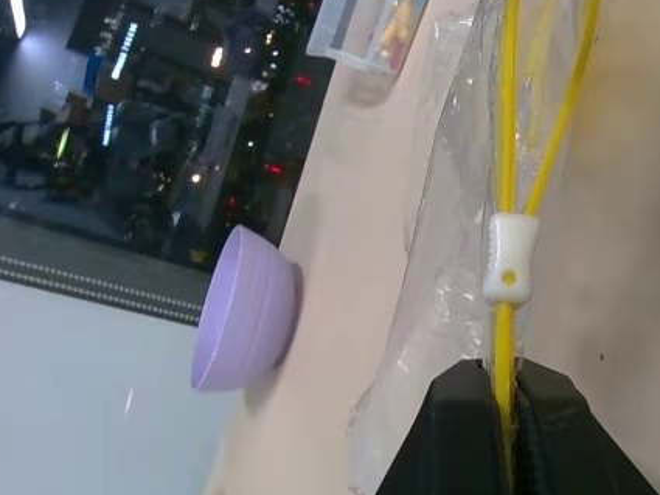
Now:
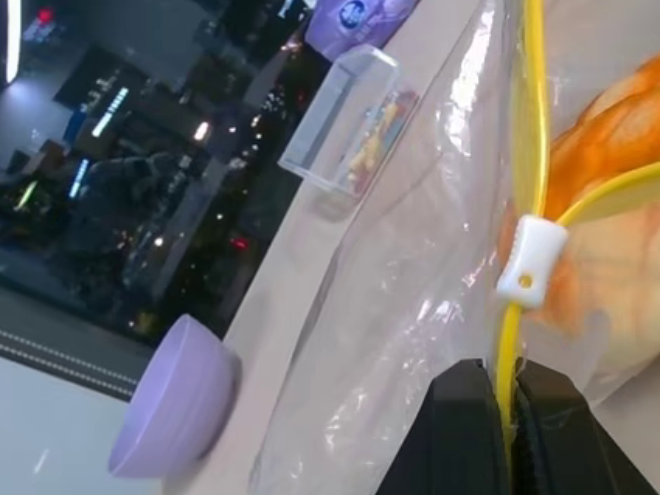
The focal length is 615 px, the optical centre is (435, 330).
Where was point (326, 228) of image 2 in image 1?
[366, 115]
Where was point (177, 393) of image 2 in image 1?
[244, 304]
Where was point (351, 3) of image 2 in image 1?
out of view
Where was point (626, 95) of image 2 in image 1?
out of view
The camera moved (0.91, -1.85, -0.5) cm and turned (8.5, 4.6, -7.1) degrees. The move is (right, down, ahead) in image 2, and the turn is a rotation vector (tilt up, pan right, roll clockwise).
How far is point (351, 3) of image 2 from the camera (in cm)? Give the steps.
Same point in image 1: out of view, so can't triangulate
Depth ~ 61.0 cm
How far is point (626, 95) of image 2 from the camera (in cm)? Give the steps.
Same point in image 1: out of view, so can't triangulate
Depth ~ 16.9 cm
